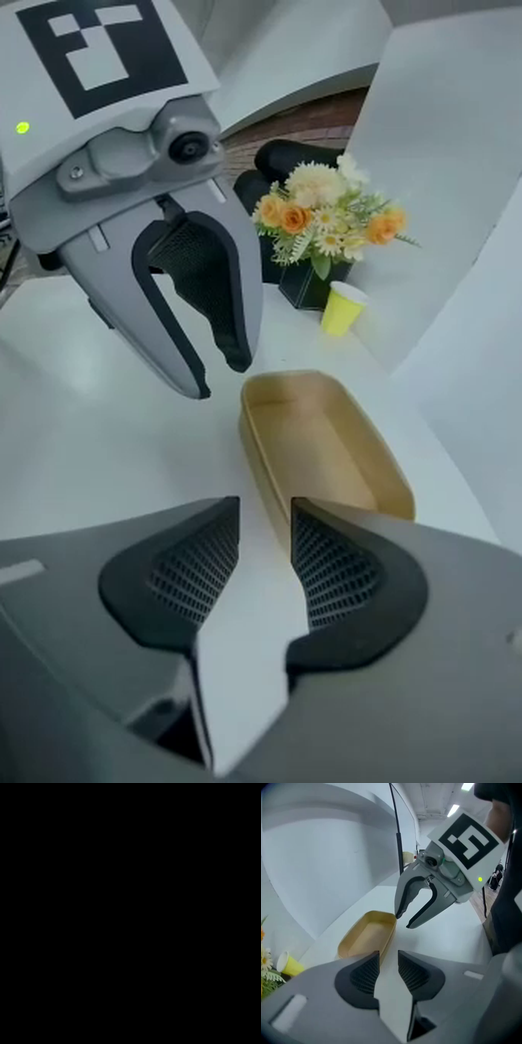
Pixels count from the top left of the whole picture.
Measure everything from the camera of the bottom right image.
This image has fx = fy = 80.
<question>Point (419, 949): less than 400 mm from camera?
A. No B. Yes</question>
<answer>B</answer>
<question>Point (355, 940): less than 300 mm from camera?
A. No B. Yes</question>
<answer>B</answer>
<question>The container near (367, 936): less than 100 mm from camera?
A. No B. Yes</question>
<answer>A</answer>
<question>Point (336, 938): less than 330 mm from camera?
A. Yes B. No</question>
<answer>A</answer>
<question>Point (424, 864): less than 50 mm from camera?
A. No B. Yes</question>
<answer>A</answer>
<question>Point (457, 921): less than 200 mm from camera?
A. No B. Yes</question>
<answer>A</answer>
